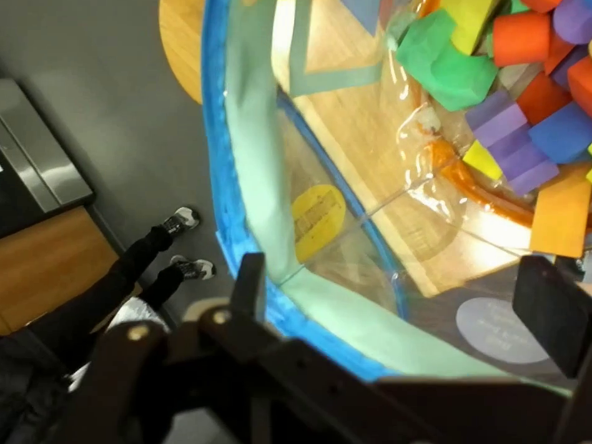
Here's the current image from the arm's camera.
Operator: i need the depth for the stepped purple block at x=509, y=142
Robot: 36.4 centimeters.
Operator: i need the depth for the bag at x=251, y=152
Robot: 27.4 centimeters.
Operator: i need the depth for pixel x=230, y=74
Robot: 24.7 centimeters.
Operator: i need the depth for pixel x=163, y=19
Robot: 96.5 centimeters.
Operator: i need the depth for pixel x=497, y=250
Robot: 44.6 centimeters.
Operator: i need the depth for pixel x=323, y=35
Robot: 28.2 centimeters.
